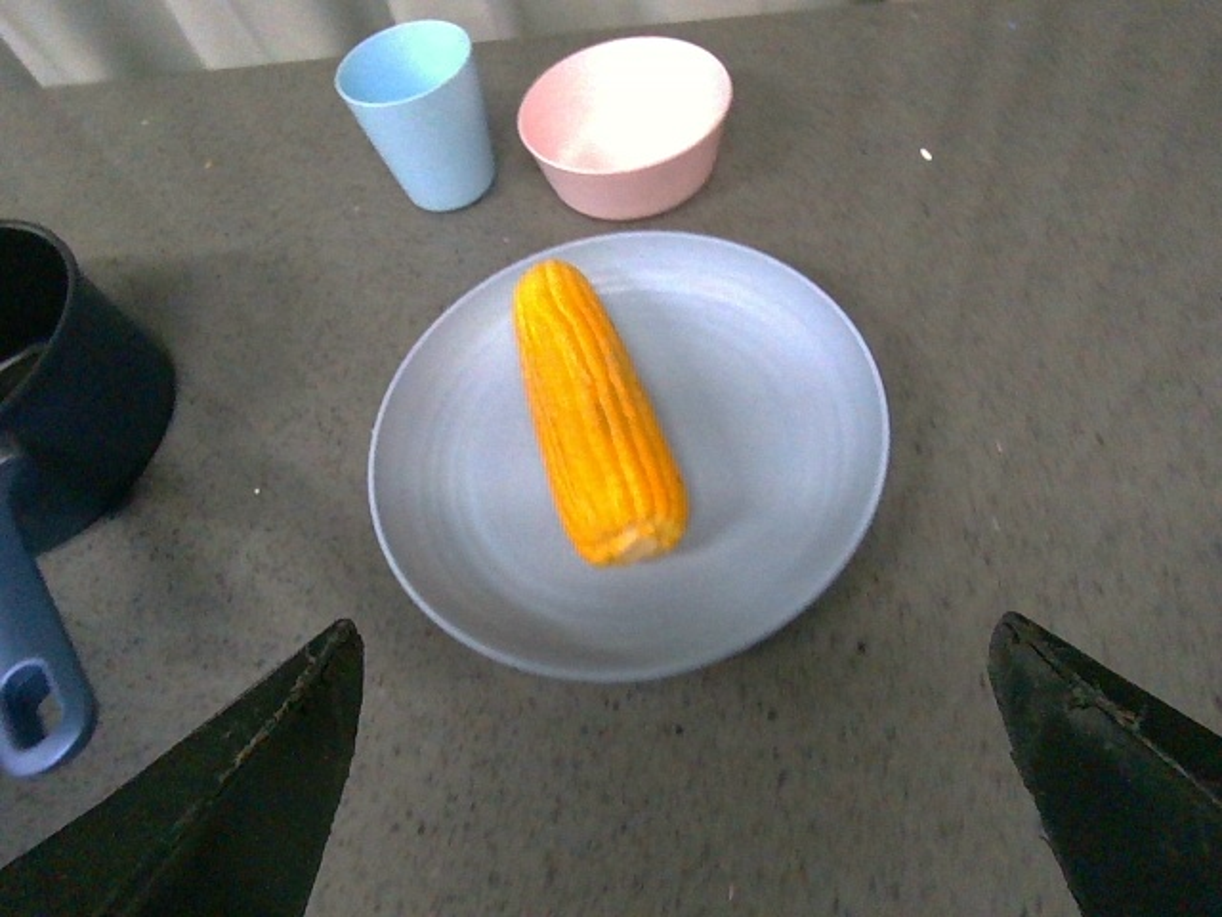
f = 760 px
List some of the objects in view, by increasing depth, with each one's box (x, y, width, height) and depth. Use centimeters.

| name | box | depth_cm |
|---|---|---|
| yellow corn cob | [514, 260, 173, 305] | 29.0 |
| gray plate | [369, 231, 521, 451] | 34.7 |
| light blue cup | [334, 21, 161, 191] | 44.3 |
| pink bowl | [517, 36, 214, 184] | 46.4 |

